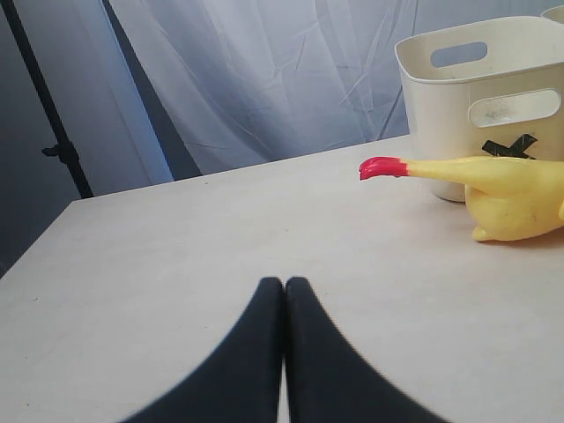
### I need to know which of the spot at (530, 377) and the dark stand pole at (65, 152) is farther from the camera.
the dark stand pole at (65, 152)

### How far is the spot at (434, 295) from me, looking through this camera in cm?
It's 38.1 cm away.

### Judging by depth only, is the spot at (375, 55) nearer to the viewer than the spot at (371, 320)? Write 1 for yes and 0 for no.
0

